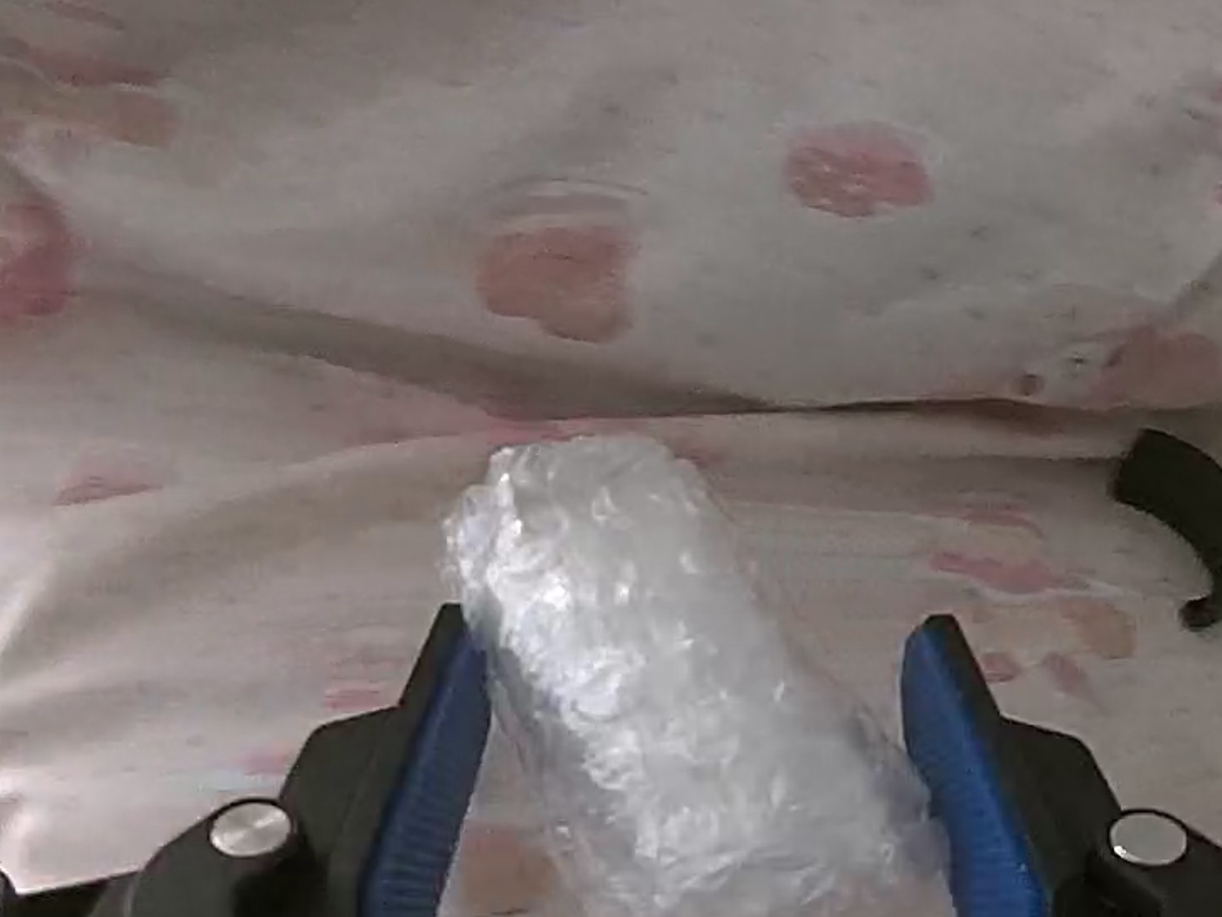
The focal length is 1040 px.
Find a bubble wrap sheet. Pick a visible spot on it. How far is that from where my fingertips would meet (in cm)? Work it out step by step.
Where the fingertips would meet: pixel (696, 641), depth ~ 13.1 cm
Bubble wrap sheet: pixel (725, 811), depth ~ 9.0 cm
Ahead = object depth - fingertip depth = 9.0 - 13.1 = -4.1 cm
Right of the fingertips ~ 0.3 cm
Down from the fingertips ~ 0.6 cm
Straight-line distance = sqrt(ahead**2 + right**2 + down**2) = sqrt((-4.1)**2 + 0.3**2 + 0.6**2) = 4.2 cm
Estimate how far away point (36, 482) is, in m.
0.192
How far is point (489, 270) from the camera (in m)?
0.201
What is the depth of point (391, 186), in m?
0.200
